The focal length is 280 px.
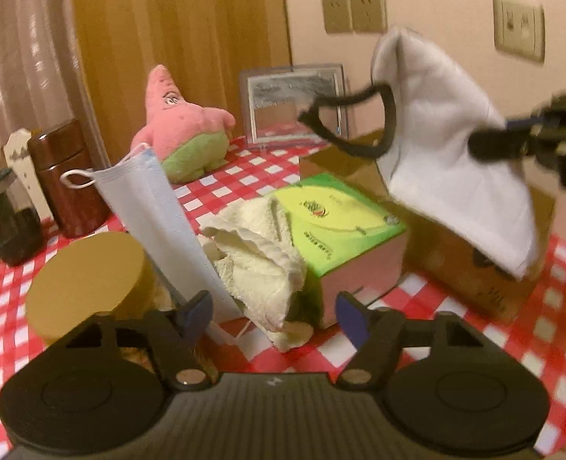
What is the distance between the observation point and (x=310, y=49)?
1.965 feet

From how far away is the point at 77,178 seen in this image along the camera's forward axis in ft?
1.246

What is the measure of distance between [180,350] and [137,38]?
2.054ft

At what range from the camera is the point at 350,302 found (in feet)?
0.384

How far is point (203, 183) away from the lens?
19.93 inches

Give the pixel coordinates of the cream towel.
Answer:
(261,258)

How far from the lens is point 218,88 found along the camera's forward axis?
59.9cm

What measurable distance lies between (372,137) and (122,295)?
47.0cm

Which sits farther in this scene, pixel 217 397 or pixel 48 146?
pixel 48 146

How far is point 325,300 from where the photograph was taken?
0.713 ft

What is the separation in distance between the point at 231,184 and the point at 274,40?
42.9 centimetres

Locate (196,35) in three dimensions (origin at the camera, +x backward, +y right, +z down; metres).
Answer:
(-0.502, -0.190, -0.434)

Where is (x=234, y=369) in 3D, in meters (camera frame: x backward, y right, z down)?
(-0.225, -0.042, 0.123)

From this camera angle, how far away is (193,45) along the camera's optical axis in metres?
0.510

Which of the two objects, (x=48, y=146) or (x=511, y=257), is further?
(x=48, y=146)

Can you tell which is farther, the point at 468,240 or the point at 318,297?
the point at 318,297

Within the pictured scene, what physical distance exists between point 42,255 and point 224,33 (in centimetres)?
61.2

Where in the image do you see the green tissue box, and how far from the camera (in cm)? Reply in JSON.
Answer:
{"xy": [342, 229], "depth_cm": 22.9}

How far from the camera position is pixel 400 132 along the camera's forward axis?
6.81 inches
